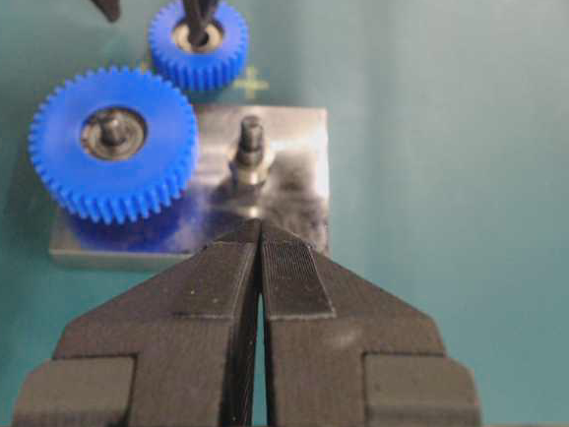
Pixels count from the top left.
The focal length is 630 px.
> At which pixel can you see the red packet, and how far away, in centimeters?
no red packet in this image
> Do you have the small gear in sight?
yes
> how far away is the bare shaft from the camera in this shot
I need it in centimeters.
31 centimetres
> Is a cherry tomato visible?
no
